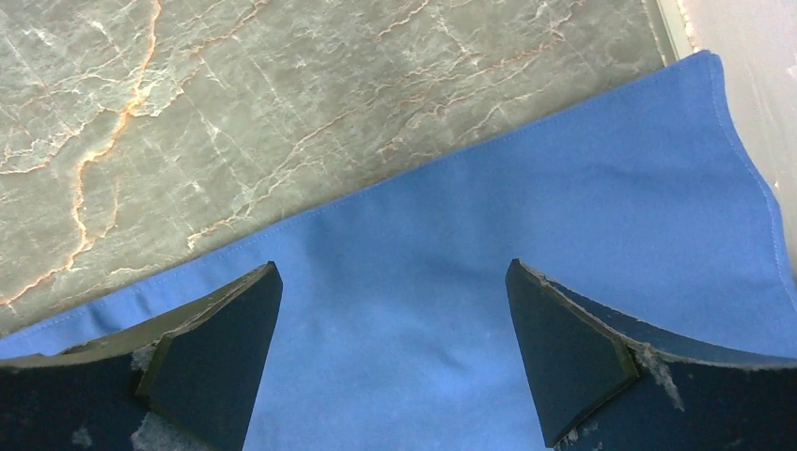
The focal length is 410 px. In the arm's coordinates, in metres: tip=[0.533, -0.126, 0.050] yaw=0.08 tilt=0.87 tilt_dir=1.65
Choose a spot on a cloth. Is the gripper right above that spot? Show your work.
Cloth: pixel (616, 194)
Spot straight below the gripper: (393, 262)
Gap right in the picture ≈ 0.101 m
Gap up in the picture ≈ 0.030 m
Picture right, in the arm's axes = (cos(yaw), sin(yaw)) = (cos(0.08), sin(0.08)) = (0.997, 0.080)
Picture up, in the arm's axes = (-sin(yaw), cos(yaw)) = (-0.080, 0.997)
Move = gap right × picture right + gap up × picture up = 0.101 × (0.997, 0.080) + 0.030 × (-0.080, 0.997) = (0.098, 0.038) m
Target = tip + move = (0.533, -0.126) + (0.098, 0.038) = (0.631, -0.088) m
Distance to move = √(0.098² + 0.038²) = 0.105 m
Lined up (within 0.02 m)? 0.105 ≥ 0.02, so no
